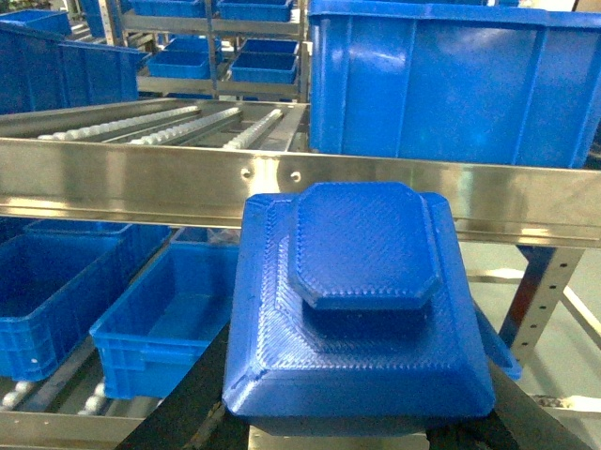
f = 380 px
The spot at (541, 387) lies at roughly 128.6 centimeters from the camera.
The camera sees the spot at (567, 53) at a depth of 39.3 centimeters.
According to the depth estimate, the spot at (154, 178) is 45.2 centimeters from the camera.
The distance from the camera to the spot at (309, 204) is 6.9 centimeters.
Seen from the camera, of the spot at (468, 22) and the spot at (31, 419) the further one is the spot at (31, 419).
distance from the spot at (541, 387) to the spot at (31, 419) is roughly 144.6 centimeters
